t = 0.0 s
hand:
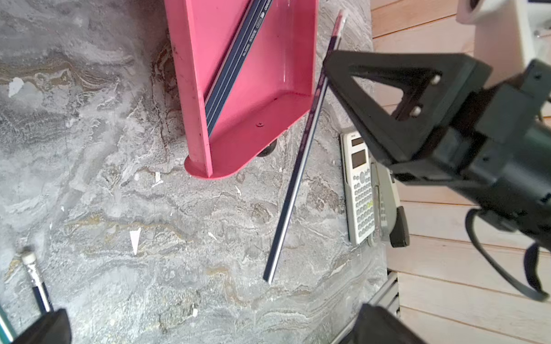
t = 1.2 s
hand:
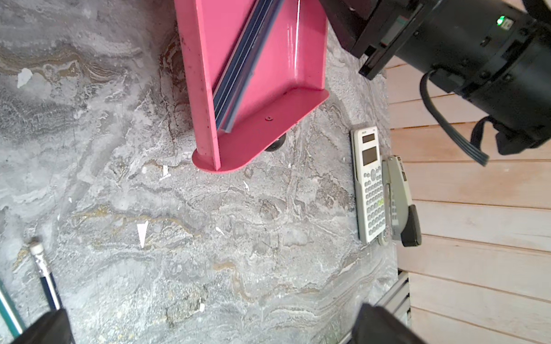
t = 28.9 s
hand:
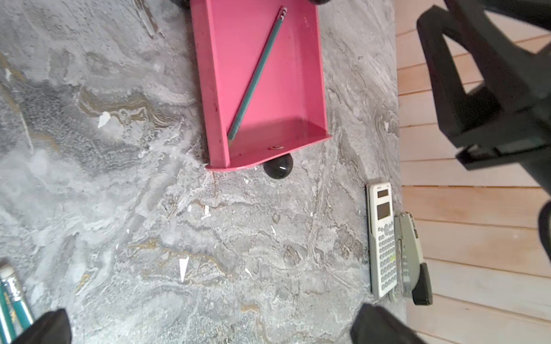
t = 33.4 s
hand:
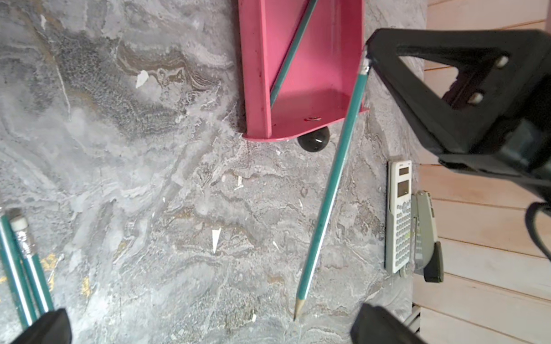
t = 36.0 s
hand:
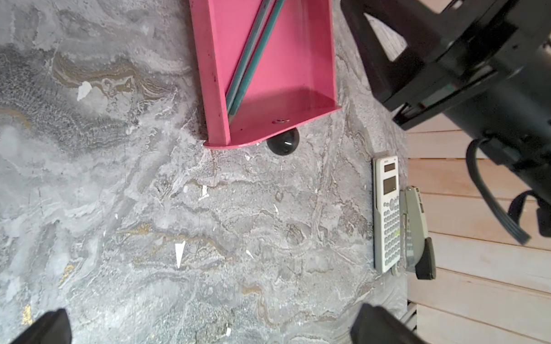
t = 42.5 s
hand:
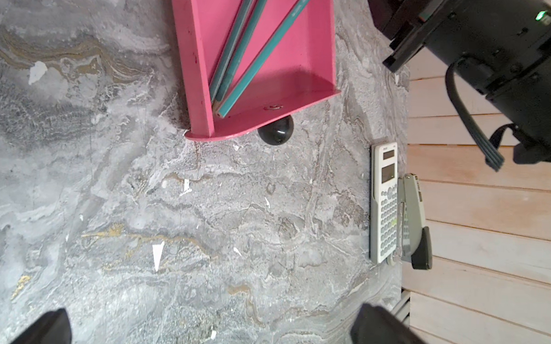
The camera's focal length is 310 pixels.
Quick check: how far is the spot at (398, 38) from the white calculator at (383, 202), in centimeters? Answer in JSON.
{"result_cm": 30.2}
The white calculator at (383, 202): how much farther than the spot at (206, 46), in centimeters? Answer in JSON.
{"result_cm": 30.2}
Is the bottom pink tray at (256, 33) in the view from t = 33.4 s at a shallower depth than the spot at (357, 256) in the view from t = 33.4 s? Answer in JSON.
{"result": true}
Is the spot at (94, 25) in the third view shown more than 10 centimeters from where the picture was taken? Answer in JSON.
{"result": true}
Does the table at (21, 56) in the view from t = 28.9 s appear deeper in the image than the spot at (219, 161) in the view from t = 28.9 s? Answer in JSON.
{"result": false}
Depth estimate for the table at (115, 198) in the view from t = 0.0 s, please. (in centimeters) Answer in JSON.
{"result_cm": 21.3}
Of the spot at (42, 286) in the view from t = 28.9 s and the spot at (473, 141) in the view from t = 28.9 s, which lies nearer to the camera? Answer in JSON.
{"result": "spot at (42, 286) in the view from t = 28.9 s"}
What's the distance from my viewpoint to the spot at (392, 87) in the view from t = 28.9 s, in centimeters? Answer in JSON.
{"result_cm": 66.1}
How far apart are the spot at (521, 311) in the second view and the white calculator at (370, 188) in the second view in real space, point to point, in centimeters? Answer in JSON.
{"result_cm": 33.5}
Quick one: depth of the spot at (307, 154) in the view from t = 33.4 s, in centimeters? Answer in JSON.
{"result_cm": 34.8}
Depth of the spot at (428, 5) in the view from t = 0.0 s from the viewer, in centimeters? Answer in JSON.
{"result_cm": 62.6}
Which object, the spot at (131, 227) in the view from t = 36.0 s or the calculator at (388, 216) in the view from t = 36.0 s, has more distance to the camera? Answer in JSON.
{"result": "calculator at (388, 216) in the view from t = 36.0 s"}
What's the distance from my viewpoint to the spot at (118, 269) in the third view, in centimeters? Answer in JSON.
{"result_cm": 20.7}
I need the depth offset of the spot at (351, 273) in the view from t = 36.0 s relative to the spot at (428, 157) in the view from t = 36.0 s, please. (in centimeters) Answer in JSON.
{"result_cm": -21.5}
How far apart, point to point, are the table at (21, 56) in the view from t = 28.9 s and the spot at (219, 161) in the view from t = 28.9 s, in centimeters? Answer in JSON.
{"result_cm": 15.4}
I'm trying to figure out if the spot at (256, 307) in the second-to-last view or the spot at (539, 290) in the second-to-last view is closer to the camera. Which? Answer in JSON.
{"result": "spot at (256, 307) in the second-to-last view"}
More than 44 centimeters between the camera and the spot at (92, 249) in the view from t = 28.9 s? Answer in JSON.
{"result": false}
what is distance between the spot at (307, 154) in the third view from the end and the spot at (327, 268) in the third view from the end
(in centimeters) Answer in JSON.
{"result_cm": 14.2}
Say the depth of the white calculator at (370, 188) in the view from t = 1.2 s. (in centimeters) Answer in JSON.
{"result_cm": 53.9}
